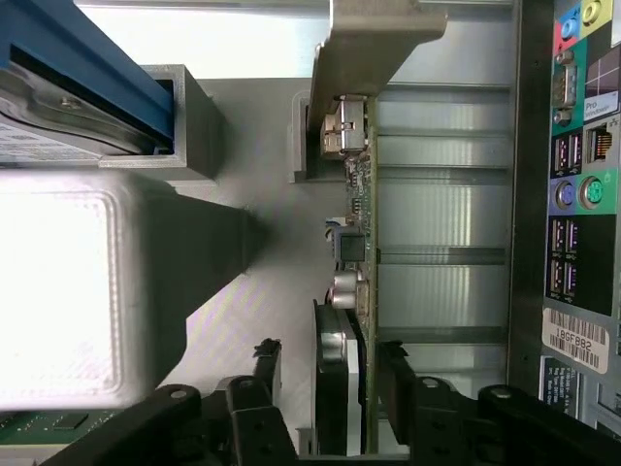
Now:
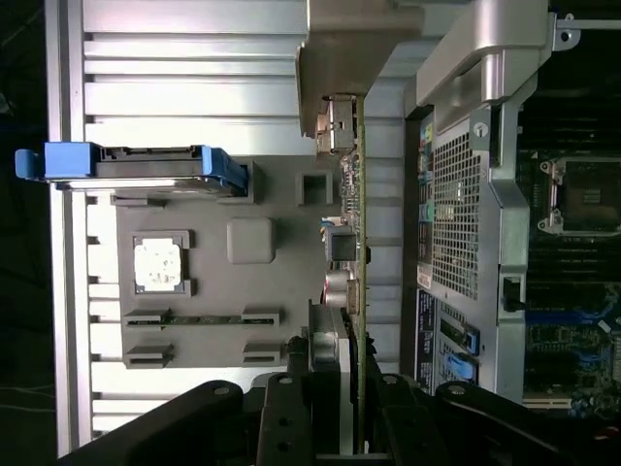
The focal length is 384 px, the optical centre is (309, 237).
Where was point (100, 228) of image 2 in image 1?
out of view
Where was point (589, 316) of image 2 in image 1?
out of view
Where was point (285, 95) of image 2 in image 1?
out of view
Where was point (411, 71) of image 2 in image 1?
out of view
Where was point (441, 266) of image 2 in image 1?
out of view
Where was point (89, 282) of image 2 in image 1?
out of view
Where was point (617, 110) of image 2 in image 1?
out of view
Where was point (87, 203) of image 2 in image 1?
out of view
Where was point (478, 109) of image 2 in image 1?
out of view
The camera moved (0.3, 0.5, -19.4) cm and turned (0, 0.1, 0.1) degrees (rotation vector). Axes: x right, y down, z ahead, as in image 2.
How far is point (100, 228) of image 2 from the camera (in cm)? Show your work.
Match in image 1: out of view, so can't triangulate
Estimated depth ≈ 38.1 cm
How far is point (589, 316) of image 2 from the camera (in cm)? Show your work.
Match in image 1: out of view, so can't triangulate
Estimated depth ≈ 36.8 cm
